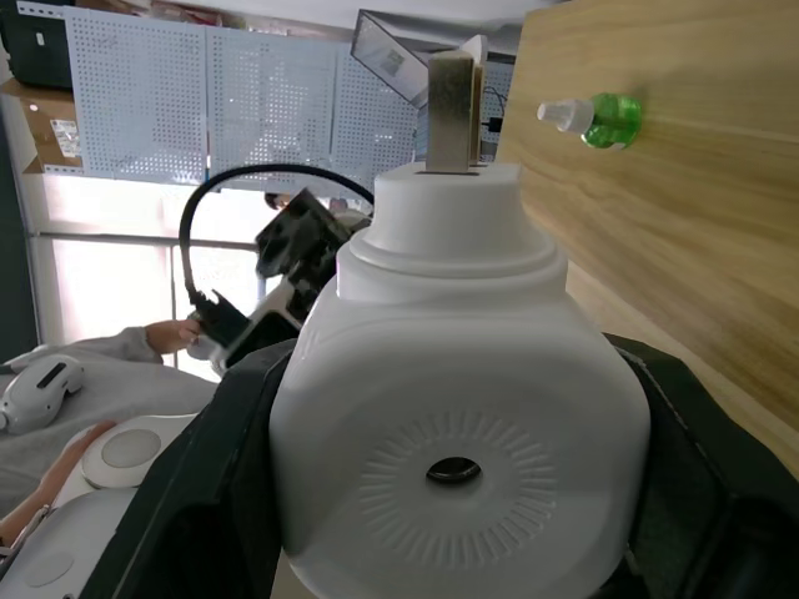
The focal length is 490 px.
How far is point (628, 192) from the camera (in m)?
0.403
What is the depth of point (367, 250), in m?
0.073
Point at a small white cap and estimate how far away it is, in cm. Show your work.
Location: (572, 115)
Opposite edges: (538, 117), (592, 117)
Apparent size = 592 - 538 = 54 px
Physical size: about 4.3 cm
Distance from the camera = focal length * physical size / apparent size = 490 * 4.3 / 54 = 39.0 cm
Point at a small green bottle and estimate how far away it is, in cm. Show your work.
Location: (606, 119)
Opposite edges: (589, 100), (589, 145)
Apparent size = 145 - 100 = 45 px
Physical size: about 3.6 cm
Distance from the camera = focal length * physical size / apparent size = 490 * 3.6 / 45 = 39.2 cm
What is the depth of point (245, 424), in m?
0.065
